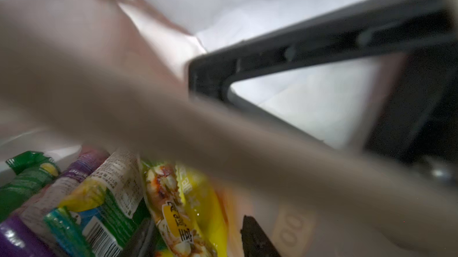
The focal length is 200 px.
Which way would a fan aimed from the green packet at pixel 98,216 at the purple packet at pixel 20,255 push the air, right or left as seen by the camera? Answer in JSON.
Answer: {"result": "left"}
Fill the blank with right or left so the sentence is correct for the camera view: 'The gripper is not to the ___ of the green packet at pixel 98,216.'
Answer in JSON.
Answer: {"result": "left"}
